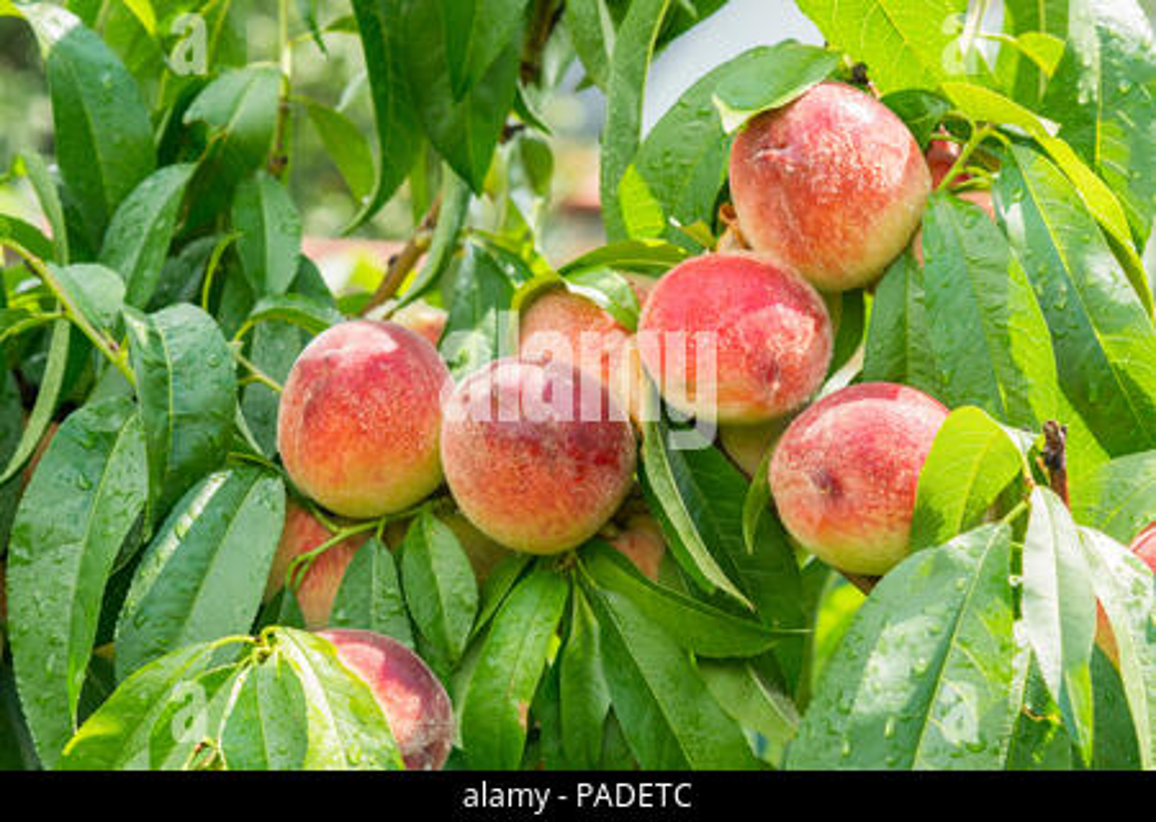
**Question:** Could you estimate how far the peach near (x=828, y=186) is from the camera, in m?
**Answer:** Around 0.743 meters

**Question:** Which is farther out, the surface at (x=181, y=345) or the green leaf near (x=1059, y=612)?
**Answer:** The surface at (x=181, y=345)

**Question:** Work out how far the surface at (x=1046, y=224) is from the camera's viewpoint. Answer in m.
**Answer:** Around 0.729 meters

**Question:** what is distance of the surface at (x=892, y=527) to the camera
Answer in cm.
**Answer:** Around 71.0 centimeters

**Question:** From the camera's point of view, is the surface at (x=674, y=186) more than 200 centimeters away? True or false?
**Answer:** False

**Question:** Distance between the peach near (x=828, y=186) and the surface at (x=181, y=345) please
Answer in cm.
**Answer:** Around 24.3 centimeters

